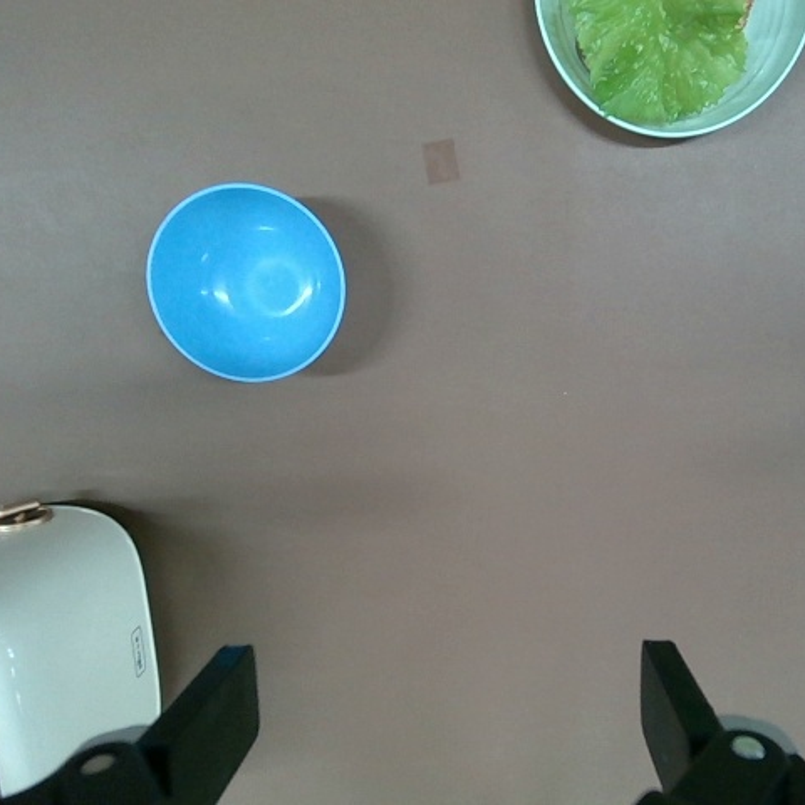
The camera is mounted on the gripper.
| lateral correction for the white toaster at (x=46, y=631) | left |
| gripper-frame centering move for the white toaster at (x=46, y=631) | left by 27.7 centimeters; down by 10.1 centimeters |
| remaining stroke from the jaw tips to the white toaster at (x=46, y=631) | 24.0 centimeters |
